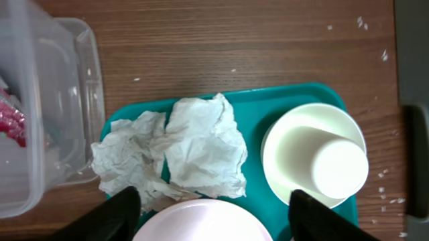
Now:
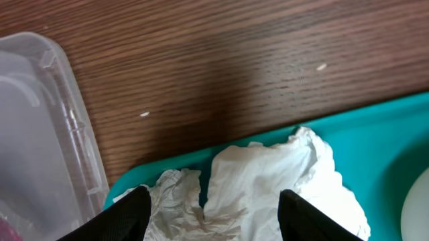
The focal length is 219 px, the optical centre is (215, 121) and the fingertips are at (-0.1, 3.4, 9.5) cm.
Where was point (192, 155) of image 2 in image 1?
[162, 102]
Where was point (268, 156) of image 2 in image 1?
[202, 104]
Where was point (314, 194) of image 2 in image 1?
[223, 131]
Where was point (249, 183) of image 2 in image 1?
[191, 117]
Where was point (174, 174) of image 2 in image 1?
[149, 114]
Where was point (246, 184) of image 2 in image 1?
[190, 117]
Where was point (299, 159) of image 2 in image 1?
[216, 108]
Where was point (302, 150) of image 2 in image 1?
[218, 104]
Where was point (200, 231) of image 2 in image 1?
[163, 137]
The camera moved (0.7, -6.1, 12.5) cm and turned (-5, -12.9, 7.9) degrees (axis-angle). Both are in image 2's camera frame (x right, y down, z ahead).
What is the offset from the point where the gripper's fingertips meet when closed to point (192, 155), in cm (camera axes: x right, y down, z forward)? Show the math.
Match in image 1: (162, 102)
Lens distortion: small
Corrected for the turn = (162, 102) rotated by (5, 12.9, -7.9) degrees = (209, 87)
Disparity in y = 87 − 155 = -68 px
Pixels from centre = 87 − 121 = -34 px
Depth = (focal length × move down − pixels from centre × move ahead) ÷ disparity = (219 × (-6.1) − (-34) × 12.5) ÷ (-68) = (-1335.9 − (-425)) ÷ (-68) = -910.9 ÷ (-68) = 13.4 cm
Right of the camera = (x − centre x) × depth ÷ focal length = (192 − 215) × 13.4 ÷ 219 = -1.4 cm
Down from the camera = (y − centre y) × depth ÷ focal length = (155 − 121) × 13.4 ÷ 219 = 2.1 cm
Offset = (right, down, depth) − fingertips = (-1.4, 2.1, 13.4) − (-0.1, 3.4, 9.5) = (-1.3, -1.3, 3.9) cm
Between the fingers? no
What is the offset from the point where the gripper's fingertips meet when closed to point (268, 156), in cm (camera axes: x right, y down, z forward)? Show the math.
Match in image 1: (202, 104)
Lens distortion: small
Corrected for the turn = (202, 104) rotated by (5, 12.9, -7.9) degrees = (248, 83)
Disparity in y = 83 − 156 = -73 px
Pixels from centre = 83 − 121 = -38 px
Depth = (focal length × move down − pixels from centre × move ahead) ÷ disparity = (219 × (-6.1) − (-38) × 12.5) ÷ (-73) = (-1335.9 − (-475)) ÷ (-73) = -860.9 ÷ (-73) = 11.8 cm
Right of the camera = (x − centre x) × depth ÷ focal length = (268 − 215) × 11.8 ÷ 219 = 2.9 cm
Down from the camera = (y − centre y) × depth ÷ focal length = (156 − 121) × 11.8 ÷ 219 = 1.9 cm
Offset = (right, down, depth) − fingertips = (2.9, 1.9, 11.8) − (-0.1, 3.4, 9.5) = (3.0, -1.5, 2.3) cm
Between the fingers? no
